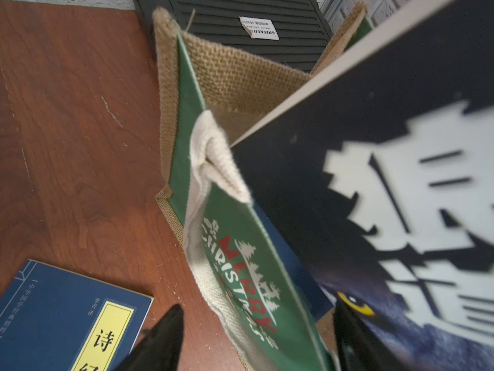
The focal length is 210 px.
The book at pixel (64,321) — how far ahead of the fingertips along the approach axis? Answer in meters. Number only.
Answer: 0.074
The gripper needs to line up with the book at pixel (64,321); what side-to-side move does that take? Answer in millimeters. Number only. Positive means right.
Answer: -207
